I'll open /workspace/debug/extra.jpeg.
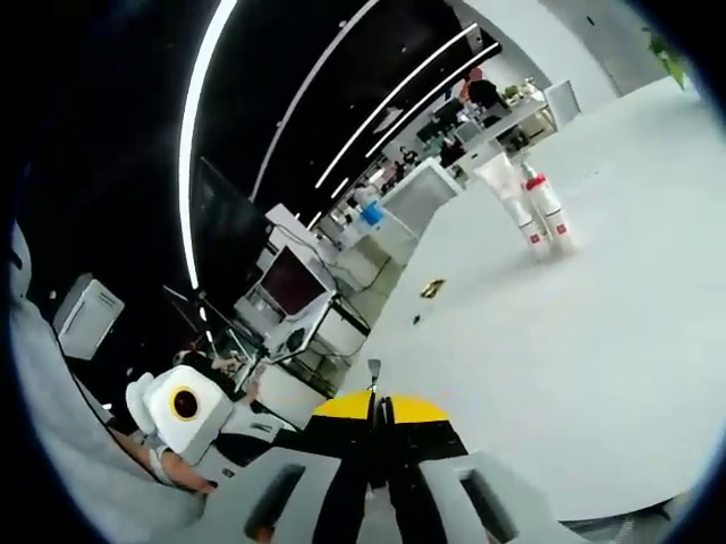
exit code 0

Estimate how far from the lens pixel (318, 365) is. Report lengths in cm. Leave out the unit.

276.6

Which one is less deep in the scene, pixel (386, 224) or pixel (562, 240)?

pixel (562, 240)

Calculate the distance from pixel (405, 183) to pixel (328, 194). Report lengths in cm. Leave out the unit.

461.4

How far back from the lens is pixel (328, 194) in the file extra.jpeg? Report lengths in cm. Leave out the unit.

530.9

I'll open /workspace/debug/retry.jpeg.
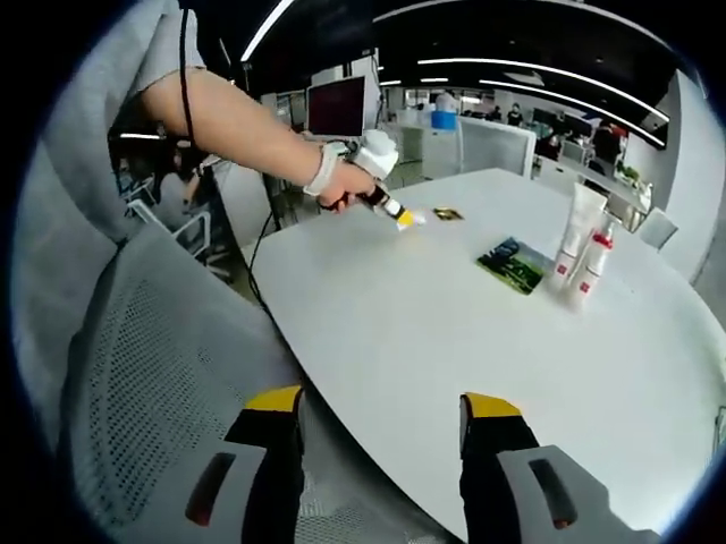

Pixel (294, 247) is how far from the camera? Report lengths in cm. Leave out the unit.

45.9

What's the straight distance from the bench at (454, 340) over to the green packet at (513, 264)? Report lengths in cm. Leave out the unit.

21.3

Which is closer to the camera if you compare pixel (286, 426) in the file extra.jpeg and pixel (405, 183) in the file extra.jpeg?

pixel (286, 426) in the file extra.jpeg

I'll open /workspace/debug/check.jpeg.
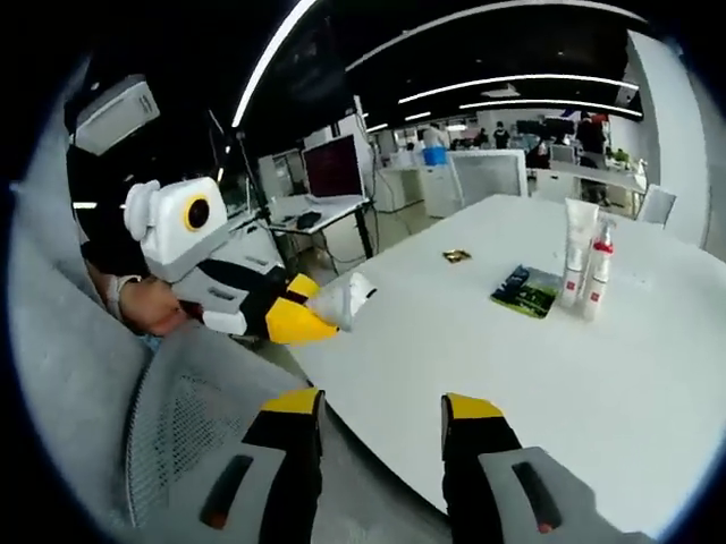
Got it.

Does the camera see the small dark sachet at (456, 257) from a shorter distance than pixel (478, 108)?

Yes

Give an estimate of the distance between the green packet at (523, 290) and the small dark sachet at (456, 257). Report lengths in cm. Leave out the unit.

21.0

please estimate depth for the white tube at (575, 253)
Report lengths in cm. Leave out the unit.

28.2

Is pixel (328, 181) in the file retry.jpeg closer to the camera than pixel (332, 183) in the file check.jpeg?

Yes

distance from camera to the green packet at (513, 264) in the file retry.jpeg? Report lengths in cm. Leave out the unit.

38.7

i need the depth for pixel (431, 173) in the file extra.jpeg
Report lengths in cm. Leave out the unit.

115.2

